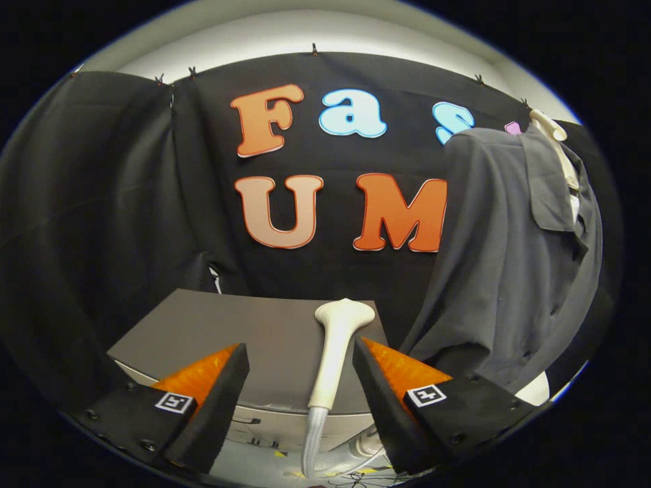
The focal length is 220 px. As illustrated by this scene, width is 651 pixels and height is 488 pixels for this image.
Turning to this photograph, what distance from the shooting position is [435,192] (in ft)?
2.482

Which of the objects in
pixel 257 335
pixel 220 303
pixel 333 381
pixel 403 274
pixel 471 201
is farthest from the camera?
pixel 403 274

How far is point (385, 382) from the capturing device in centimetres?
8.3

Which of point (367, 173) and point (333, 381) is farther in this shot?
point (367, 173)

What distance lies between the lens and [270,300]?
50.1 centimetres

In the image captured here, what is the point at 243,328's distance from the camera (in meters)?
0.399

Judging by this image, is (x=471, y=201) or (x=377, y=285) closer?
(x=471, y=201)

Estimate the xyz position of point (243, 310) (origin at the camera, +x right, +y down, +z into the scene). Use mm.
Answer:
(-186, 178, 457)

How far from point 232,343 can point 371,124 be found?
0.882 metres

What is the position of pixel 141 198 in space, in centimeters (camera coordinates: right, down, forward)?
(-62.2, -18.8, 53.3)

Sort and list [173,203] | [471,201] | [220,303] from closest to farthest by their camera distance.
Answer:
[471,201] → [220,303] → [173,203]

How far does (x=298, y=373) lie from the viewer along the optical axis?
0.972ft

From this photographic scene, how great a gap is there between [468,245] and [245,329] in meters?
0.426

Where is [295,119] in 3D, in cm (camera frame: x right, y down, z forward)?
(-9.5, -53.4, 68.4)

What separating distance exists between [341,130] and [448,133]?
1.494ft

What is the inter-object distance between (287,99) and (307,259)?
766mm

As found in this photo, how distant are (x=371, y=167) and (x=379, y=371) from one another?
0.791 m

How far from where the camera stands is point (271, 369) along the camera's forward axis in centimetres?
30.0

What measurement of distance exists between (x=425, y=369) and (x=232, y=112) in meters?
0.958

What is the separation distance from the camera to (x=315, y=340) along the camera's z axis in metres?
0.376

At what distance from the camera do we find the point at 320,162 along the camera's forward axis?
76.2 cm

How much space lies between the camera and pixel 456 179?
0.716ft

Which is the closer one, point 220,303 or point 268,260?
point 220,303
